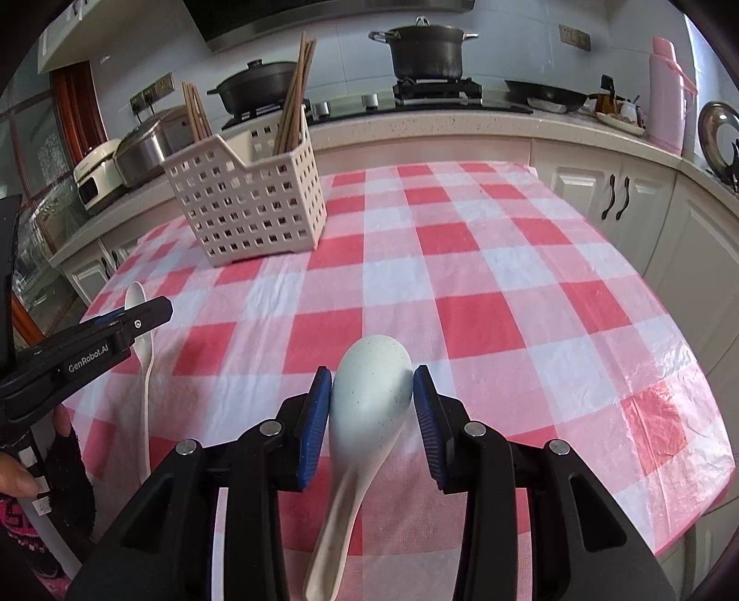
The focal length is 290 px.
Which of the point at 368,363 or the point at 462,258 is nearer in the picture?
the point at 368,363

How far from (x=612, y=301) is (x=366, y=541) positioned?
254 mm

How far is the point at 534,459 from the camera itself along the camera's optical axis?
6.6 centimetres

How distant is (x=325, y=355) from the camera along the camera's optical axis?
0.192 m

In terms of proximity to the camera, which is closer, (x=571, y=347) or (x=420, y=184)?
(x=571, y=347)

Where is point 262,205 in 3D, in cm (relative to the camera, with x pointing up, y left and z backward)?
(9.8, 10.7, -25.2)

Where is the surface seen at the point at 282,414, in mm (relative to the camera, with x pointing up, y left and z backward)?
(-36, 29, -87)

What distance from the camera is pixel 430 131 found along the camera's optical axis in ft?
1.363

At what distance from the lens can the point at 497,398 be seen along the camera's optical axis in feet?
0.491

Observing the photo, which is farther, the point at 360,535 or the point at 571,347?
the point at 571,347

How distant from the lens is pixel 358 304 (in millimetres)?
224

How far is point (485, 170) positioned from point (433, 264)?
28.9cm

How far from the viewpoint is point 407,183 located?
397mm

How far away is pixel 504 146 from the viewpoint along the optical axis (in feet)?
1.435

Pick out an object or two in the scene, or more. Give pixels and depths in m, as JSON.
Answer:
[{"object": "pale blue spoon", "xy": [372, 393], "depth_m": 0.112}]

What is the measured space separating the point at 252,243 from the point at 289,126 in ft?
0.437

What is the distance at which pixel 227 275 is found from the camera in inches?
11.37

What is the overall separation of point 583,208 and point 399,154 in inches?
18.79
